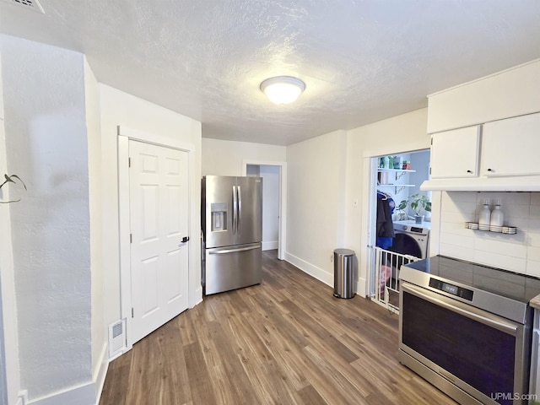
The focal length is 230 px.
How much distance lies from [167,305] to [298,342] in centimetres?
149

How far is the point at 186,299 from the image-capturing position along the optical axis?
2863mm

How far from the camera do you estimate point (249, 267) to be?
3527mm

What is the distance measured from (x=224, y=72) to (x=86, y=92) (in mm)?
935

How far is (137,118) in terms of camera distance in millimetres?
2193

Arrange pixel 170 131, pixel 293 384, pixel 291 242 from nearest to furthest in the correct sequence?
pixel 293 384
pixel 170 131
pixel 291 242

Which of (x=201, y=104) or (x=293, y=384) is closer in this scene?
(x=293, y=384)

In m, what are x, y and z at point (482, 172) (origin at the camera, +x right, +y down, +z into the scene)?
(1.62, -0.23, 1.74)

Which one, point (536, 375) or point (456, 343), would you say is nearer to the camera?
point (536, 375)

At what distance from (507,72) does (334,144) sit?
1992mm

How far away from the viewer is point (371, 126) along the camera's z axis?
3016 mm

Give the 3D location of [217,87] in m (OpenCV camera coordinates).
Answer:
(-0.45, -0.98, 1.95)

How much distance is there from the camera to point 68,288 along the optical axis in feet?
4.95

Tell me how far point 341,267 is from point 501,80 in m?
2.44

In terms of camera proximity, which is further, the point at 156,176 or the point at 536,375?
the point at 156,176

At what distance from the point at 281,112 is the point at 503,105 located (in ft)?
6.04

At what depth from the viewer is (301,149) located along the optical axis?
4223 mm

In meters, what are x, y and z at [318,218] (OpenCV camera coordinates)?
(0.81, 0.26, 3.82)

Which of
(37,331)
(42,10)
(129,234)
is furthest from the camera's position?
(129,234)

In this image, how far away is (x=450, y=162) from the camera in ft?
6.24

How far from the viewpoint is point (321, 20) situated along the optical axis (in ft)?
3.81

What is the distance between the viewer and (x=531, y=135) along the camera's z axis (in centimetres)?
150

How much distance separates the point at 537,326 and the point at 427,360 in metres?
0.78
